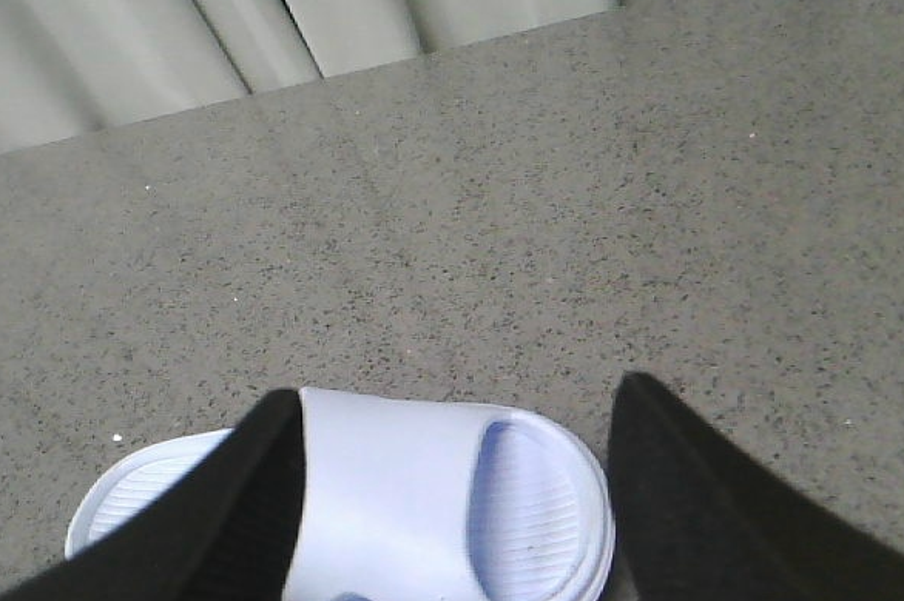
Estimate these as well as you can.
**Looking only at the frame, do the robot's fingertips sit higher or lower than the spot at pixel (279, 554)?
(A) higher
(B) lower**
A

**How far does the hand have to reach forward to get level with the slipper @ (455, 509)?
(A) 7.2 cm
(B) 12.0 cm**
B

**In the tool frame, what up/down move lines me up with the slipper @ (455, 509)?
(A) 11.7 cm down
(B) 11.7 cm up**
A

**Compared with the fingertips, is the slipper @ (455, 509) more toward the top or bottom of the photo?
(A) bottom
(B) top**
A

